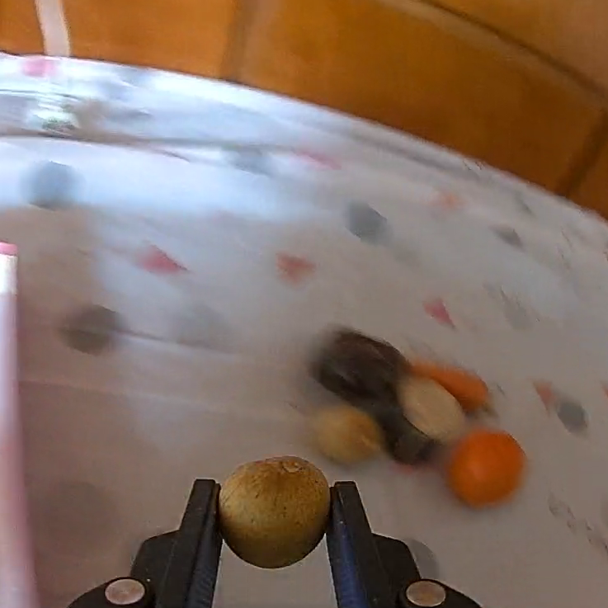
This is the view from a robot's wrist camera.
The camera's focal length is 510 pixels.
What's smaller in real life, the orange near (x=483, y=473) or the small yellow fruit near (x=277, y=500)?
The small yellow fruit
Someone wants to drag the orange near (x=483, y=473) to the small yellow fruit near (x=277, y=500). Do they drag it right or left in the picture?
Left
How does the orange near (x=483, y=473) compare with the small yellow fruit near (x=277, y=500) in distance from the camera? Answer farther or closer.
Farther
